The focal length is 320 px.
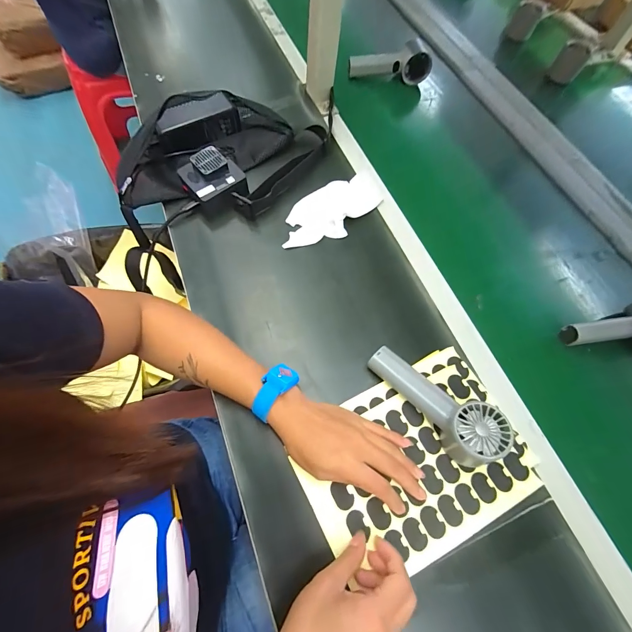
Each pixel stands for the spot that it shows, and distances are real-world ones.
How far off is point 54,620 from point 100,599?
26mm

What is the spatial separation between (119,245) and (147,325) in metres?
0.56

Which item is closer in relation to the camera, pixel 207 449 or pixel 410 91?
pixel 207 449

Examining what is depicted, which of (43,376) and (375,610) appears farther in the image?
(375,610)

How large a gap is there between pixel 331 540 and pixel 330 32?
68.0cm

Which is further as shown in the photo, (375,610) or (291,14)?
(291,14)

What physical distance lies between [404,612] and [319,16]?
2.393ft

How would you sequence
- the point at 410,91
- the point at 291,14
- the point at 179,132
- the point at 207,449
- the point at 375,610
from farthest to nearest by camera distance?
the point at 291,14, the point at 410,91, the point at 179,132, the point at 207,449, the point at 375,610

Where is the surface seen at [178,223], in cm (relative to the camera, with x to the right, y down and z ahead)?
(-20.6, -13.8, 47.5)

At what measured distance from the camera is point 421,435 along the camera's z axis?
1.162 ft

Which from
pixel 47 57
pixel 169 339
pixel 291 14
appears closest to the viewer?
pixel 169 339

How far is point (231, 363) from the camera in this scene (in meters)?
0.35

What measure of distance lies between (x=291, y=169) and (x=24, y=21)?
2007mm

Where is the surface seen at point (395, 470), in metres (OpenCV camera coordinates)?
(0.080, 0.155, 0.319)

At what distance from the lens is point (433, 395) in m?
0.35

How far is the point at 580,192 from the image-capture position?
1.753ft

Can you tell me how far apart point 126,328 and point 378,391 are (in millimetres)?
280

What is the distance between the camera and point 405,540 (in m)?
0.31

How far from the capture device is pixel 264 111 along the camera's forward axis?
51.6cm

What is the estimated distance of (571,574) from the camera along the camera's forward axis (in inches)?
12.06

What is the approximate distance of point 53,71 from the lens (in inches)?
63.82

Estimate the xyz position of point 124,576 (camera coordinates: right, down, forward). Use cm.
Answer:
(-12.4, 16.9, 20.6)

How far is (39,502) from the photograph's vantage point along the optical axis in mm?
164
